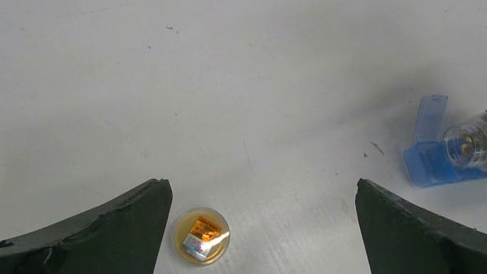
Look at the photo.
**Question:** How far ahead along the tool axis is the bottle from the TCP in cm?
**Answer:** roughly 8.3 cm

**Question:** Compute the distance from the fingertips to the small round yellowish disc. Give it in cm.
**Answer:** roughly 8.5 cm

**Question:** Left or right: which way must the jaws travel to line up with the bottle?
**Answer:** right

